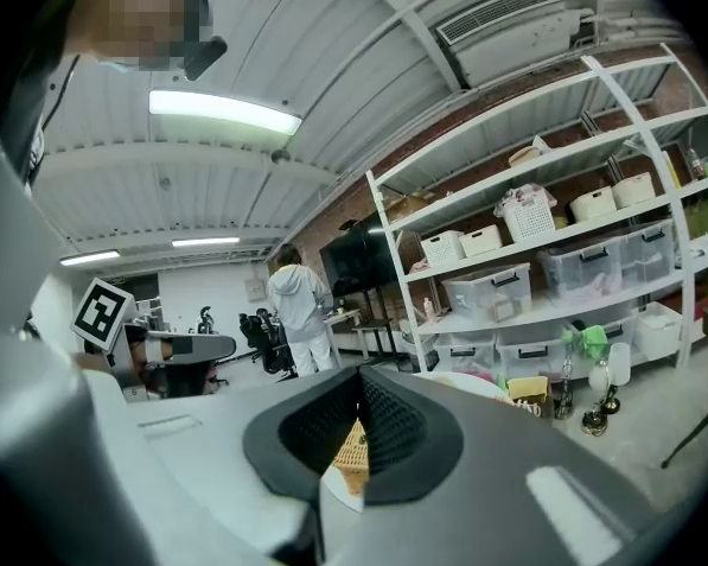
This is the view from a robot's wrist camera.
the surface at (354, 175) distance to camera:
86 inches.
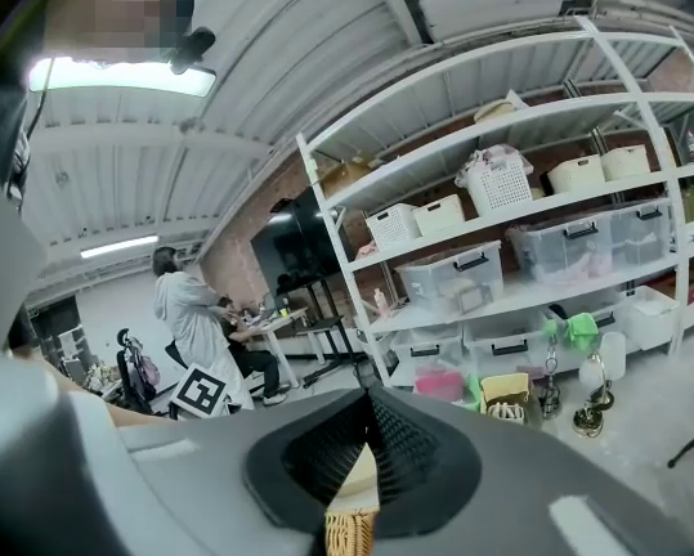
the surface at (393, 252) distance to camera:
41 inches.
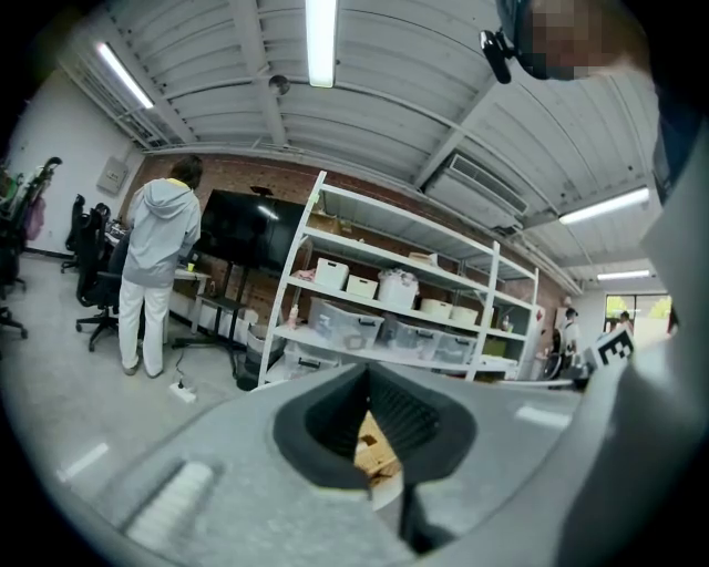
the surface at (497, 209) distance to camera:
70 inches.
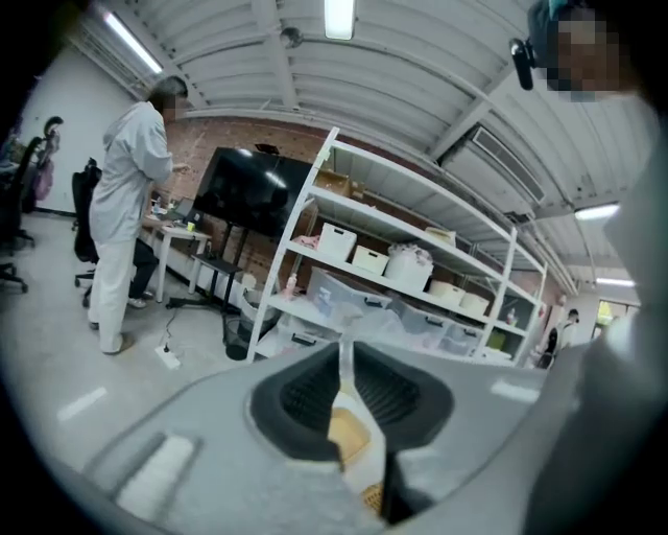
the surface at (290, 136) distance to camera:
64 inches.
